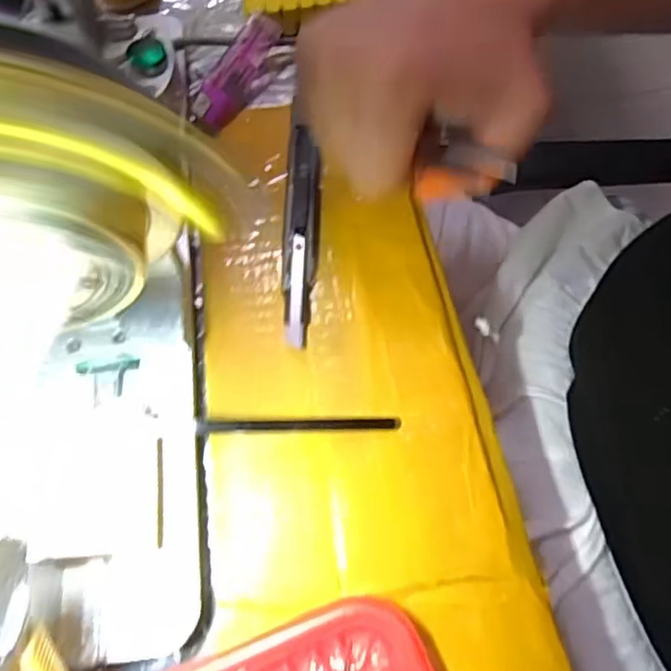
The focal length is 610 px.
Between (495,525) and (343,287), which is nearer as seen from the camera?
(495,525)

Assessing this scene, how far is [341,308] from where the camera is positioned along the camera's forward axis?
31.2 cm

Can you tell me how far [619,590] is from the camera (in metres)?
0.330

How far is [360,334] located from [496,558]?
4.33 inches

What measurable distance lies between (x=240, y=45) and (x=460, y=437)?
0.262 m

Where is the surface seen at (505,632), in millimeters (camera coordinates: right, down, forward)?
(65, 111, 269)

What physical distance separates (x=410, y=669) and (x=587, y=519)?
0.127m

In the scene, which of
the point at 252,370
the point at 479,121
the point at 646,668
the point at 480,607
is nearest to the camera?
the point at 479,121

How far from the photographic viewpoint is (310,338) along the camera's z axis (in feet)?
1.006

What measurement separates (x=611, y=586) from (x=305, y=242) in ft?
0.727

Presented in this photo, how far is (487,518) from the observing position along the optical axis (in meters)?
0.284

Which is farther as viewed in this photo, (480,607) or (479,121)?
(480,607)

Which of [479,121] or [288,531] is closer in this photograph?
[479,121]

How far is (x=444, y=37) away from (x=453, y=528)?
208mm

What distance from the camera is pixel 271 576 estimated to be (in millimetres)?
275

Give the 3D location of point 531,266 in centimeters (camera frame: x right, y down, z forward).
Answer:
(13.6, -5.2, 43.6)

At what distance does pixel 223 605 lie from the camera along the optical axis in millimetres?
269

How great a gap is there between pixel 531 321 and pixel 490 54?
192 mm

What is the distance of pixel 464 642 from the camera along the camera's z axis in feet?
0.883

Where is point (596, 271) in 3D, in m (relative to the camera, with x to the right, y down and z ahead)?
(0.179, -0.048, 0.431)

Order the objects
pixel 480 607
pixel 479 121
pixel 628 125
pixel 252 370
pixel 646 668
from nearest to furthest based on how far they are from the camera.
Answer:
1. pixel 479 121
2. pixel 480 607
3. pixel 252 370
4. pixel 646 668
5. pixel 628 125

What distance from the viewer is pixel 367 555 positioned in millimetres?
278

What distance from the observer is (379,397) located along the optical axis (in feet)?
0.990
